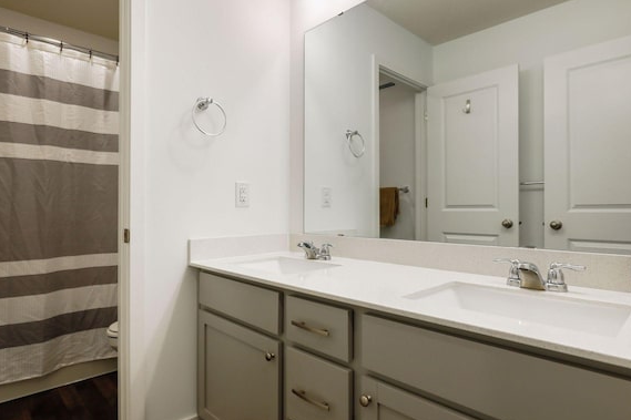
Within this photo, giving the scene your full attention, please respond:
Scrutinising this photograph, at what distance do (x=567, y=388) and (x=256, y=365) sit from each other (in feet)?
3.00

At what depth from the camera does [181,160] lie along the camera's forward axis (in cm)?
155

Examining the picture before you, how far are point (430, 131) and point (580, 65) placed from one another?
50cm

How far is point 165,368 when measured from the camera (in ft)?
4.90

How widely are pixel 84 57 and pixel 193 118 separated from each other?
3.67 feet

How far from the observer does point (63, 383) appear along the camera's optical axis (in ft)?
6.87

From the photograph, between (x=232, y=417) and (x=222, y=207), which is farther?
(x=222, y=207)

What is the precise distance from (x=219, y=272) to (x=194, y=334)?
1.29ft

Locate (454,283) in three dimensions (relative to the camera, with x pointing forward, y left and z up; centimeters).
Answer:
(114, -43, -23)

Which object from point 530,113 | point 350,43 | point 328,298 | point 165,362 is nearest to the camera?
point 328,298

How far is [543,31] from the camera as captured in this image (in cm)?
116

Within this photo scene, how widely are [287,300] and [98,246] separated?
161 cm

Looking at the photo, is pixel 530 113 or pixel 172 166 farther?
pixel 172 166

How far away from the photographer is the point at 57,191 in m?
2.06

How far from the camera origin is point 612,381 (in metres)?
0.58

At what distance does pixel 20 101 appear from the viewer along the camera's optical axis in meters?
1.96

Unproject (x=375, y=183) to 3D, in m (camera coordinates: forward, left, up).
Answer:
(1.65, -0.27, 0.12)

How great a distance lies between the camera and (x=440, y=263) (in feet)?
4.51

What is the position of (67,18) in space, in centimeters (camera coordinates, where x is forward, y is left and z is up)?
(235, 158, 122)

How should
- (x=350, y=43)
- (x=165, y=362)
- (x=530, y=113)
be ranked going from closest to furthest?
(x=530, y=113), (x=165, y=362), (x=350, y=43)

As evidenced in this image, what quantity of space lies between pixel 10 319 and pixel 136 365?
105 centimetres

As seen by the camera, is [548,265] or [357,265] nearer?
[548,265]

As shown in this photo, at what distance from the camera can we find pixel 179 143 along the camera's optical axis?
154 cm
